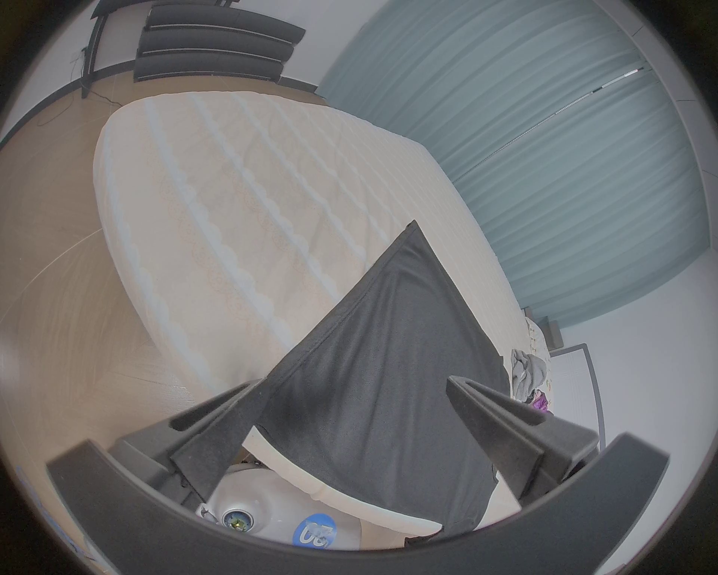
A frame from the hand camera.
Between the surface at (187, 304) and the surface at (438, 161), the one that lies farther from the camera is the surface at (438, 161).
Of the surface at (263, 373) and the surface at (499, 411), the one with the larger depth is the surface at (263, 373).
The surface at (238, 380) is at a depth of 5.3 in.
